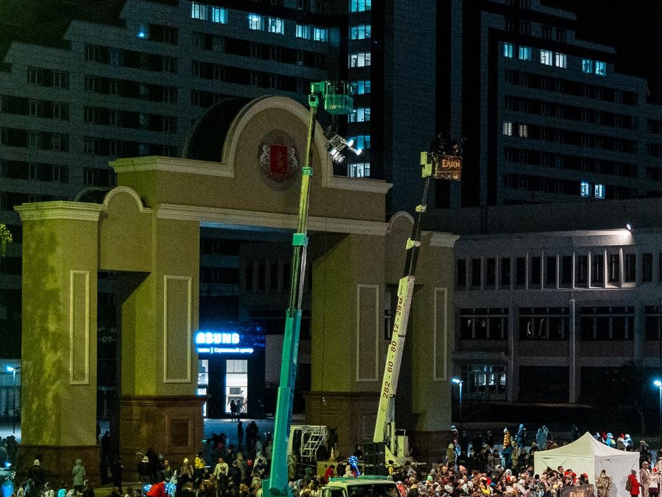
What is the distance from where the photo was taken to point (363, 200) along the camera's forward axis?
179 feet

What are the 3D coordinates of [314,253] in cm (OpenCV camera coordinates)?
(-59, 20, 5524)

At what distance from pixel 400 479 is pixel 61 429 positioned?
11983 millimetres

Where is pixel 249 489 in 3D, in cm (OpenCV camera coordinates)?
(-197, 578, 3630)

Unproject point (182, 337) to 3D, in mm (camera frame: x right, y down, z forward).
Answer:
(-4818, 2921, 49961)

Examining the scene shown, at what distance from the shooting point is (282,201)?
5207 cm

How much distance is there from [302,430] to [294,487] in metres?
7.17

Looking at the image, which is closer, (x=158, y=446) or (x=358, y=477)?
(x=358, y=477)

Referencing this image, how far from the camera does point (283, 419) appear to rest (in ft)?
112

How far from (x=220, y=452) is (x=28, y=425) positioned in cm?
607

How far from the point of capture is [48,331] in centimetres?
4722

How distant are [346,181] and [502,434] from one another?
21795mm

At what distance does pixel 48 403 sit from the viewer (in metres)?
46.7

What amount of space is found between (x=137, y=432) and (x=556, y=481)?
1601cm

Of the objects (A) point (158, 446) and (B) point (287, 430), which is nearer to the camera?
(B) point (287, 430)

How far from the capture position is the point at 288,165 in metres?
52.2

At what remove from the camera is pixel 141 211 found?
1949 inches

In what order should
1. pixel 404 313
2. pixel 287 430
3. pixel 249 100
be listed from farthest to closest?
pixel 249 100 → pixel 404 313 → pixel 287 430

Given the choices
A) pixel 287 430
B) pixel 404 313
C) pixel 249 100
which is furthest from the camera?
pixel 249 100

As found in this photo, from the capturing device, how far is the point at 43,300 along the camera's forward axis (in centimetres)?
4730

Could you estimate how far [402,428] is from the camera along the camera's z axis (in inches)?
2150

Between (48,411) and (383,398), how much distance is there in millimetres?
11043
